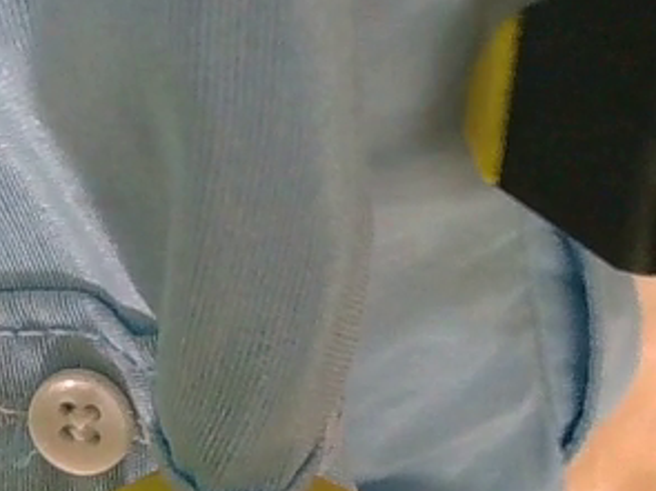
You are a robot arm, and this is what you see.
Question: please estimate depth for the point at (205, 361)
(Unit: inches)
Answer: approx. 3.0 in

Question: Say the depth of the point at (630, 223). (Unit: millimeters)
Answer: approx. 160 mm

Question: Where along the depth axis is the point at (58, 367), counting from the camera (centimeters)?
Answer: approx. 16.0 cm

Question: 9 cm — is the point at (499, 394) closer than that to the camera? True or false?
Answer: false

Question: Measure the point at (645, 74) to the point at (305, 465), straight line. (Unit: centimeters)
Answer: approx. 10.9 cm

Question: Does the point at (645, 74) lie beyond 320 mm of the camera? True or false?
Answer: false

